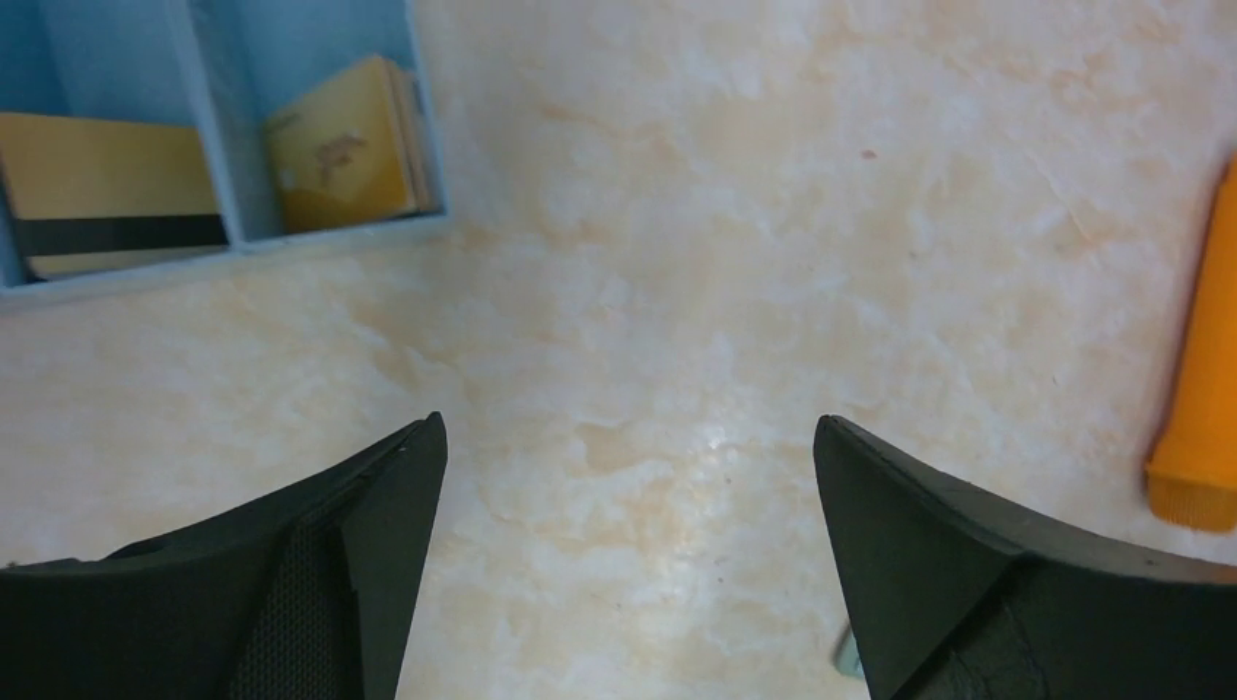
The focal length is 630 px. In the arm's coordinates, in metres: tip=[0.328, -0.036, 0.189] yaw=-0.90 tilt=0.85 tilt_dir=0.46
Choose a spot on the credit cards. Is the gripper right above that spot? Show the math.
Credit cards: pixel (350, 145)
Where the gripper would land: (550, 374)
Error right in the picture ≈ -0.082 m
Error up in the picture ≈ 0.093 m
Picture right, in the arm's axes = (cos(yaw), sin(yaw)) = (cos(-0.90), sin(-0.90)) = (0.622, -0.783)
Picture up, in the arm's axes = (-sin(yaw), cos(yaw)) = (0.783, 0.622)
Move = error right * picture right + error up * picture up = -0.082 * (0.622, -0.783) + 0.093 * (0.783, 0.622) = (0.022, 0.122) m
Target = tip + move = (0.328, -0.036) + (0.022, 0.122) = (0.350, 0.086) m
Distance to move = sqrt(0.022^2 + 0.122^2) = 0.124 m
Lined up (within 0.02 m)? 0.124 >= 0.02, so no
